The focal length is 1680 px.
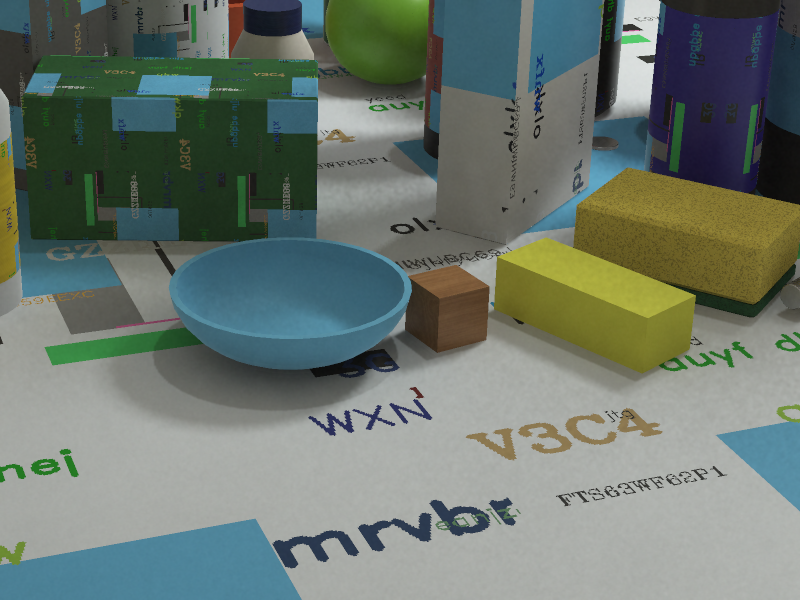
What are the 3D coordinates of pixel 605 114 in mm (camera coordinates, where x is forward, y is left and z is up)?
(988, -121, 109)

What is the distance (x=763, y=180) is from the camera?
2.870 ft

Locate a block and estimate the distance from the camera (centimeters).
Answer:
(447, 308), 69.5 centimeters

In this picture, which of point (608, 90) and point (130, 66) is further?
point (608, 90)

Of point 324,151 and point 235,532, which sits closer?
point 235,532

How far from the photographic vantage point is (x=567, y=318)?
28.02 inches

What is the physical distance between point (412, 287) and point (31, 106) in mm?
201

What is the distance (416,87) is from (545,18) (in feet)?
0.81

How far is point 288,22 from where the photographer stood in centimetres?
85.2

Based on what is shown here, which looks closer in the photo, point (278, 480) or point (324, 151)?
point (278, 480)

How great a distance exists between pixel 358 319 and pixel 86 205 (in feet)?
0.52

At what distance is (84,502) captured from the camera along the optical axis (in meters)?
0.59

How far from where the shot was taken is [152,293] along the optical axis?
746 millimetres

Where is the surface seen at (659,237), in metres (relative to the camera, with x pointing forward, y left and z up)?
(0.750, -0.116, 0.028)

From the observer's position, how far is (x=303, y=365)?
0.66 meters

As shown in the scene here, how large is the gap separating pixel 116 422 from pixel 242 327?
8.7 cm

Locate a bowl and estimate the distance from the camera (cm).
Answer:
(290, 300), 73.0 cm

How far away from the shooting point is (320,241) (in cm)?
73.6

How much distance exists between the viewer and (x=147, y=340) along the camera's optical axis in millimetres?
704
